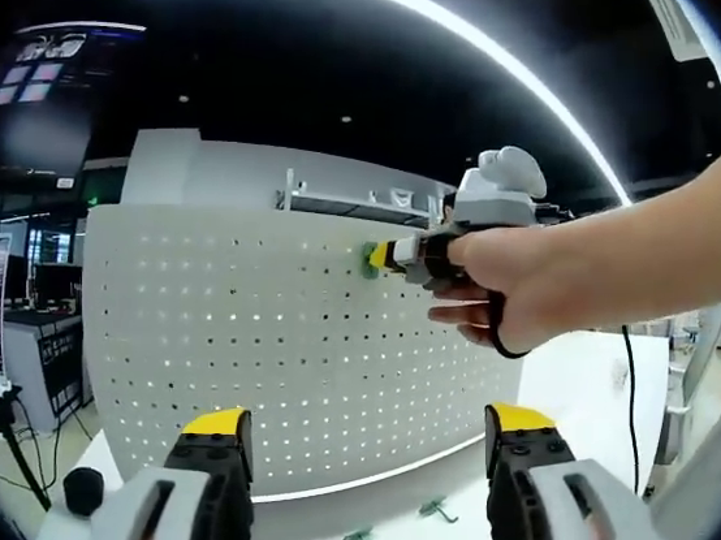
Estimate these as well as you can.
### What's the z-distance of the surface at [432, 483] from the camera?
30.6 centimetres

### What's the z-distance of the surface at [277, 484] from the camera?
26.5 centimetres

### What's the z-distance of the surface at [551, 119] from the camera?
208.9 centimetres

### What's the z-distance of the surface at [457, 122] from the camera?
244.9 centimetres

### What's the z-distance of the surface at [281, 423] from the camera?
27.6 centimetres

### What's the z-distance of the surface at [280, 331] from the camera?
28.3 centimetres

